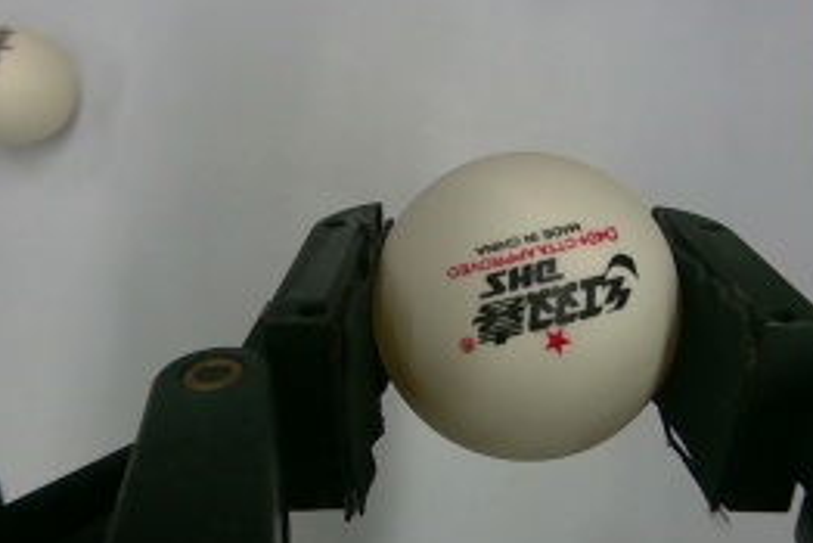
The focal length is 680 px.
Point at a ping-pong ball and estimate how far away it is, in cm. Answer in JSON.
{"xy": [522, 305], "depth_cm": 6.5}
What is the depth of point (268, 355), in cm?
6.7
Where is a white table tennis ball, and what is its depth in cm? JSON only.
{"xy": [10, 76], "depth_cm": 21.7}
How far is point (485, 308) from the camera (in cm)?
6.5
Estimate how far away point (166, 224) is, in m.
0.246
